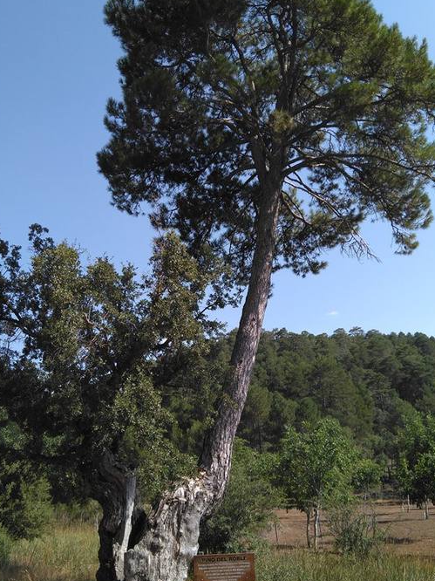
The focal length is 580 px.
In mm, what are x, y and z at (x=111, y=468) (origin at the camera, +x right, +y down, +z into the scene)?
(-1778, 2950, 9717)

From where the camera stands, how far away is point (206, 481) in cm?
991

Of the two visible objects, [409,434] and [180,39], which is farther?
[409,434]

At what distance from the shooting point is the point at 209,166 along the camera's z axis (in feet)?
44.1

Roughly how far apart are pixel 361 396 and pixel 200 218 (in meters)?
71.0

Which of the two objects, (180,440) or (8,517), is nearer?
(8,517)

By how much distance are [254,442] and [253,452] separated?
42518mm

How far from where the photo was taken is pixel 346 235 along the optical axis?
14.2 meters

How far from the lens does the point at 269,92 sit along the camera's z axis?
40.3 ft

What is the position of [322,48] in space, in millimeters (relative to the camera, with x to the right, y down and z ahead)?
(2175, -5033, 11808)

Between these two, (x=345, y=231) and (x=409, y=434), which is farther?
(x=409, y=434)

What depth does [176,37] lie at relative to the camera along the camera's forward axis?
39.0 feet

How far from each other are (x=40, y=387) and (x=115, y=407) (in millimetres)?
1598

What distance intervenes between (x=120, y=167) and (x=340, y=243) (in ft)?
18.9

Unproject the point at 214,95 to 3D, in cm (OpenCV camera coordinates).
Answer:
(-7, -410, 1193)

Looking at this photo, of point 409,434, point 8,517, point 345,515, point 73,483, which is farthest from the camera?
point 409,434

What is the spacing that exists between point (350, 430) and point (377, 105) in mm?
54792

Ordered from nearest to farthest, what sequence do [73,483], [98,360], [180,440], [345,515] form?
[98,360]
[73,483]
[345,515]
[180,440]

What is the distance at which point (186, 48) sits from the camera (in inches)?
473

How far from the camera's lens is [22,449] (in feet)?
34.0

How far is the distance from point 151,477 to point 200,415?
2.71 metres

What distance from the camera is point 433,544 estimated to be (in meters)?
28.2

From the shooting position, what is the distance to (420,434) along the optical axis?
107 feet
